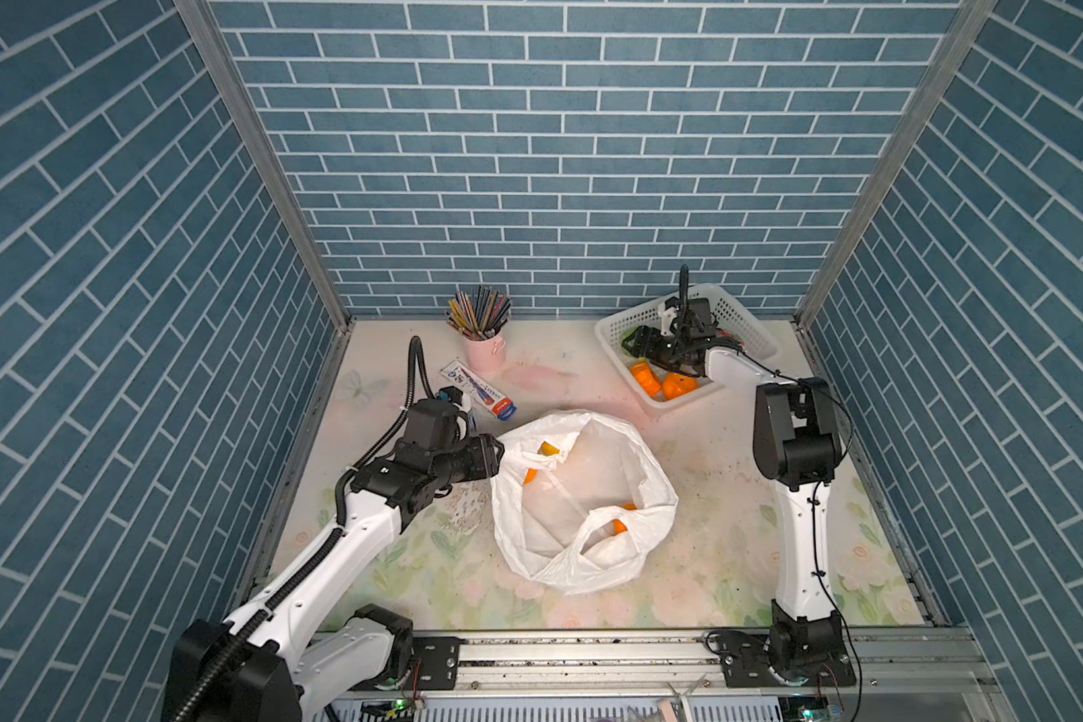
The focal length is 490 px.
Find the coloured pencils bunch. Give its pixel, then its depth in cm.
(481, 312), 107.2 cm
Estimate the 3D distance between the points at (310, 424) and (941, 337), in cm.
124.9
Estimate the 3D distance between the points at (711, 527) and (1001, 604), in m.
0.42
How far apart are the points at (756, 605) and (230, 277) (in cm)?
106.3
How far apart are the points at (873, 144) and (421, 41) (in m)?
0.85
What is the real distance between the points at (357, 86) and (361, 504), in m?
0.72
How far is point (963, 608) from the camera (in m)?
0.81
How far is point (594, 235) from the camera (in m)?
1.08
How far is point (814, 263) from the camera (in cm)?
115.2
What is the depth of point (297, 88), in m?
0.85
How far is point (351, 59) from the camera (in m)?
0.81
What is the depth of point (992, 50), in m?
0.75
